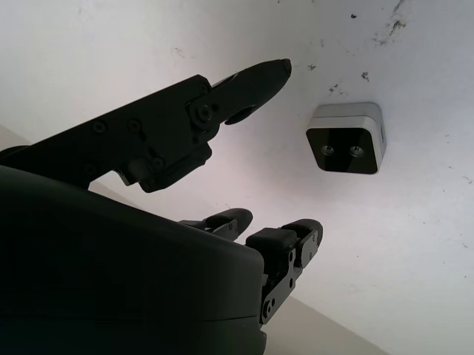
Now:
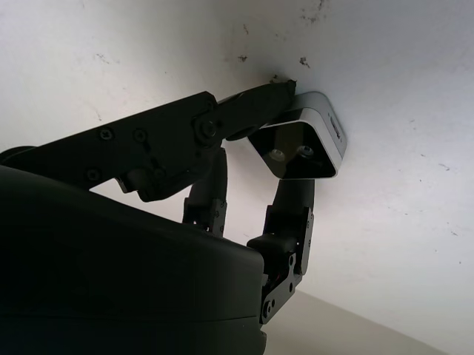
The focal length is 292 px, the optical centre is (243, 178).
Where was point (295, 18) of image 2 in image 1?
[368, 39]
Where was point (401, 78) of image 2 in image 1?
[446, 98]
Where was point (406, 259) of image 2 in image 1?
[414, 269]
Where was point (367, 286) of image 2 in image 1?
[369, 298]
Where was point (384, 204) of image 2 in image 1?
[405, 211]
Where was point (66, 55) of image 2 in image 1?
[145, 46]
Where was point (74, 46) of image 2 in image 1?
[156, 39]
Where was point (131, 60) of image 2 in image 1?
[207, 57]
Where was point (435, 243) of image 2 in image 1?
[445, 254]
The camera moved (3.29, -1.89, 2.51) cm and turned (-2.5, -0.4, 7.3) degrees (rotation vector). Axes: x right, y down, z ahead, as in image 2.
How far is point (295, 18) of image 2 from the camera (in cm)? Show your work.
In image 1: (368, 39)
Lens distortion: small
Corrected for the turn = (368, 39) rotated by (2.5, 0.4, -7.3) degrees = (353, 7)
Shift in x = 353 - 295 = 58 px
Pixels from centre = 353 - 243 = 110 px
Depth = (focal length * move right - pixels from centre * move ahead) / shift = (292 * 3.29 - 110 * 2.51) / 58 = (960.68 - 276.1) / 58 = 684.58 / 58 = 11.8 cm
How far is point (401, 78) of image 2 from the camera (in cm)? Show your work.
In image 1: (446, 98)
Lens distortion: small
Corrected for the turn = (446, 98) rotated by (2.5, 0.4, -7.3) degrees = (439, 58)
Shift in x = 439 - 401 = 38 px
Pixels from centre = 439 - 243 = 196 px
Depth = (focal length * move right - pixels from centre * move ahead) / shift = (292 * 3.29 - 196 * 2.51) / 38 = (960.68 - 491.96) / 38 = 468.72 / 38 = 12.3 cm
